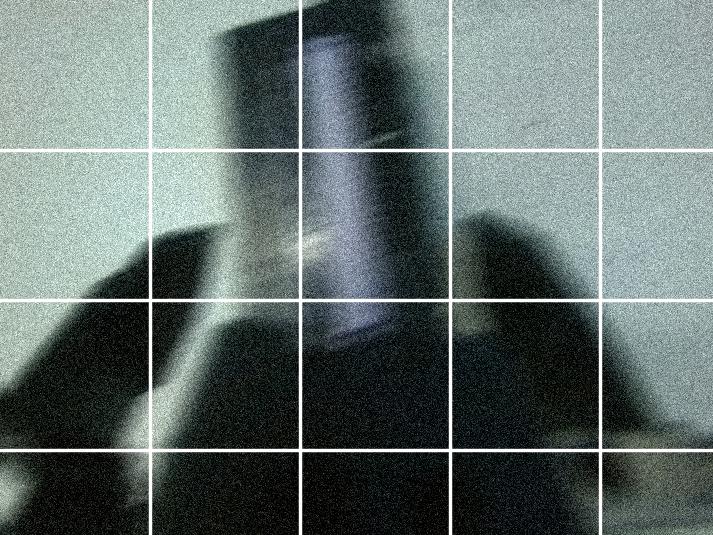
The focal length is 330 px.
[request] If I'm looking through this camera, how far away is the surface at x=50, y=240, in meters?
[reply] 0.114 meters
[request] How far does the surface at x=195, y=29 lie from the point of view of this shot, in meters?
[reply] 0.116 meters
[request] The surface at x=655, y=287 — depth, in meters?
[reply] 0.091 meters
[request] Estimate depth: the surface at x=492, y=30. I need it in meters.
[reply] 0.103 meters
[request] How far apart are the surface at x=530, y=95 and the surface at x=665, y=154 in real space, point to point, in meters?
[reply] 0.042 meters
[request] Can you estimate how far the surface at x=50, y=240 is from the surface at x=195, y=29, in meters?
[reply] 0.090 meters
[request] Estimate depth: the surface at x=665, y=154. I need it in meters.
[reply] 0.093 meters
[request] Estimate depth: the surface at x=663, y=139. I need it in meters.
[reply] 0.094 meters
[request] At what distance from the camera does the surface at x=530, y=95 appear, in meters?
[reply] 0.099 meters
